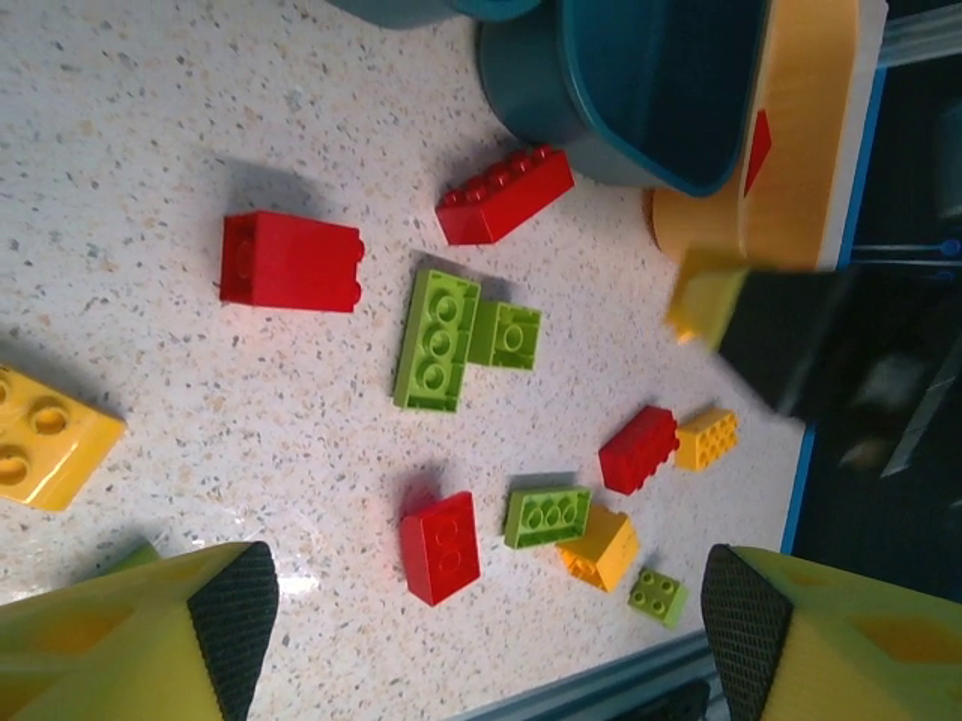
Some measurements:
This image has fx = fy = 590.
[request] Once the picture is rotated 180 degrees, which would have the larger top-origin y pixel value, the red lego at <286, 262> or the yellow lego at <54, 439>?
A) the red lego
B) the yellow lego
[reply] A
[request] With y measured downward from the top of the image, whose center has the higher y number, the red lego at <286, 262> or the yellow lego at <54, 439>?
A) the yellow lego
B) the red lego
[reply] A
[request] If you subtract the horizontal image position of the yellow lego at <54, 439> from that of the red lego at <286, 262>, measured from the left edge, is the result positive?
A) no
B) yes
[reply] B
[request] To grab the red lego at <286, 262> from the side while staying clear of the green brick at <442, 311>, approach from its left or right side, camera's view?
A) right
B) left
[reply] B
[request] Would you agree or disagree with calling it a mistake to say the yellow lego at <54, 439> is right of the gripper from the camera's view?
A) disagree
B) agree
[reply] B
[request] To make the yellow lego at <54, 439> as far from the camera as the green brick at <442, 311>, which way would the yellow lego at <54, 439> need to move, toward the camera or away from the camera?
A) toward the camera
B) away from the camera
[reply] B
